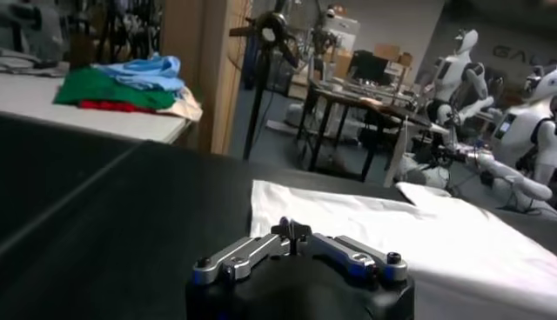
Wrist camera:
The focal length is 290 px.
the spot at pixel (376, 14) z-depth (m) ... 6.52
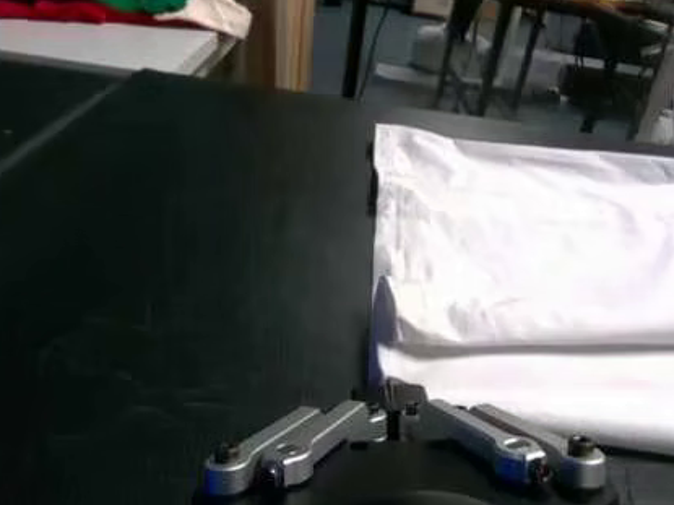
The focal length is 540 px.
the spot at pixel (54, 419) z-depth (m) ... 0.21
